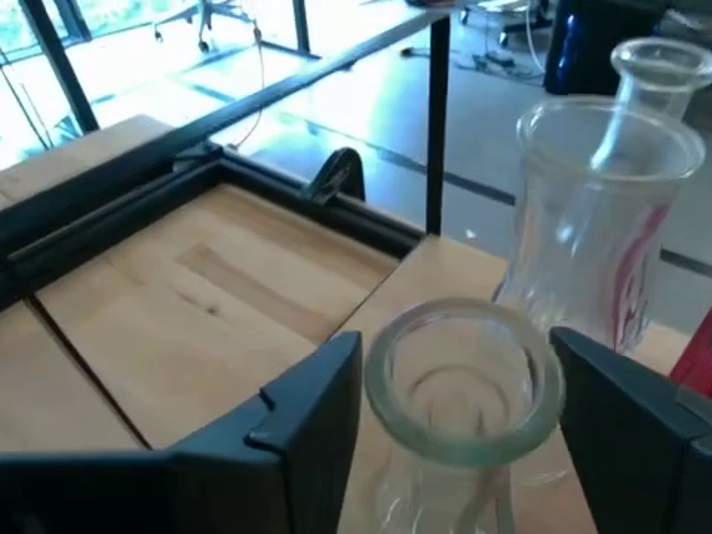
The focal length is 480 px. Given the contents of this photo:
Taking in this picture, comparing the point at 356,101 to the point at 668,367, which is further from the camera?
the point at 356,101

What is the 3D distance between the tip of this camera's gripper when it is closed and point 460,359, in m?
0.010

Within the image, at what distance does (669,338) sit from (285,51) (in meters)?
3.300

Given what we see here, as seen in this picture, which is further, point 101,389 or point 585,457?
point 101,389

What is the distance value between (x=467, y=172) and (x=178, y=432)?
1922 mm

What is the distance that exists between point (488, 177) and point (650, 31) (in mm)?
1144

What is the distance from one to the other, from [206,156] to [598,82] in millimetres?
2575

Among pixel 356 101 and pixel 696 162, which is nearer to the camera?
pixel 696 162

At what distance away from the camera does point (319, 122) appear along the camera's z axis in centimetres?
244.4

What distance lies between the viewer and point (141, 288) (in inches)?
14.09

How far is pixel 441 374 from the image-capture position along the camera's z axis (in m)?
0.098

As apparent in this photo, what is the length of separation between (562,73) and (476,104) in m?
0.514

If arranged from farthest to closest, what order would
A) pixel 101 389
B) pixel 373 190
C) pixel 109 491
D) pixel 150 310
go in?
pixel 373 190
pixel 150 310
pixel 101 389
pixel 109 491

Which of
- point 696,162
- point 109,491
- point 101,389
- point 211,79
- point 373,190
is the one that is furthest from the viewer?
point 211,79

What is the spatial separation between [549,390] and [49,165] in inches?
20.03

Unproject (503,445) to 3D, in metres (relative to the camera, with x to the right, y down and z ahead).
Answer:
(0.024, 0.030, 0.077)

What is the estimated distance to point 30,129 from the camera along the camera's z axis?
2430mm

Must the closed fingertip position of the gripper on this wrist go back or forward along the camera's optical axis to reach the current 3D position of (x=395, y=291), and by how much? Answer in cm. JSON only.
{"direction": "forward", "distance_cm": 17.0}

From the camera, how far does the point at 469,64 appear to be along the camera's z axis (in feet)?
9.573

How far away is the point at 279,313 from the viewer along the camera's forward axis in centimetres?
33.3

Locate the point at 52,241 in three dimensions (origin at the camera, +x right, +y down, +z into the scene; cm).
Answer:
(-22.1, -1.9, 37.9)

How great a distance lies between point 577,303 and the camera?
135 mm

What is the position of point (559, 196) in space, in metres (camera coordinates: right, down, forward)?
(0.051, -0.018, 0.116)

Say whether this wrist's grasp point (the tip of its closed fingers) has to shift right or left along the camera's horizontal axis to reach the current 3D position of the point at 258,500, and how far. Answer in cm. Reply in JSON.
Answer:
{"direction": "left", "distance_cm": 3.4}

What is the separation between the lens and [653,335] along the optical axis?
0.785ft

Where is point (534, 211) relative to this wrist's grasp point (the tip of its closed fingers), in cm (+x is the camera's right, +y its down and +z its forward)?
(2.5, -3.4, 1.9)

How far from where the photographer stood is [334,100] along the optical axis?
262.6 cm
